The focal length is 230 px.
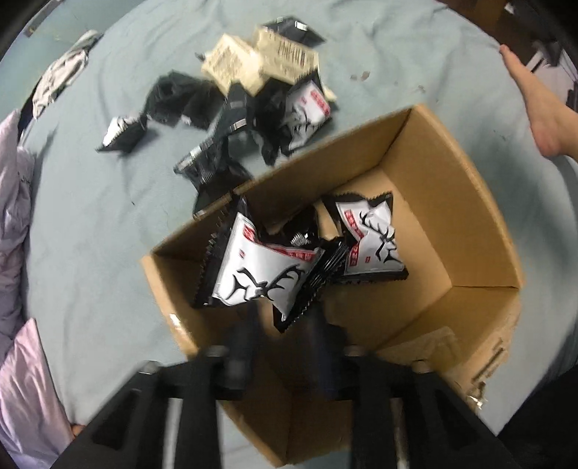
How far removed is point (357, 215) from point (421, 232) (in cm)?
6.2

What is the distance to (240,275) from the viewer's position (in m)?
0.10

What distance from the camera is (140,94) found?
8.06 inches

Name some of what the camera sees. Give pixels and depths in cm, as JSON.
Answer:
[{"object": "cardboard box", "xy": [417, 152], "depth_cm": 12.1}]

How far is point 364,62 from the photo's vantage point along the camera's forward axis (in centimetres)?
18.3

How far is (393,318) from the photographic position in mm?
150

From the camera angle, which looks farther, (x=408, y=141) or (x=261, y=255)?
(x=408, y=141)

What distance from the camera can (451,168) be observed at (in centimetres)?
10.2

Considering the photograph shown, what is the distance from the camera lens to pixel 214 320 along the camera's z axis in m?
0.11

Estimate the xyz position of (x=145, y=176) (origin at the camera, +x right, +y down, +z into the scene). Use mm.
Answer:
(-139, -58, 184)

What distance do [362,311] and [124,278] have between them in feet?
0.69

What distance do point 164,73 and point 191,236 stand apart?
262 mm

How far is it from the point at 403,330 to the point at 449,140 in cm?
13.6

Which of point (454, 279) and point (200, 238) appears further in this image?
point (454, 279)

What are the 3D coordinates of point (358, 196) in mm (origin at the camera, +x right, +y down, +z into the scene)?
(48, -27, 152)

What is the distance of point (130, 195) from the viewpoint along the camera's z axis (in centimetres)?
18.2

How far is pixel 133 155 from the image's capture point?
0.19m
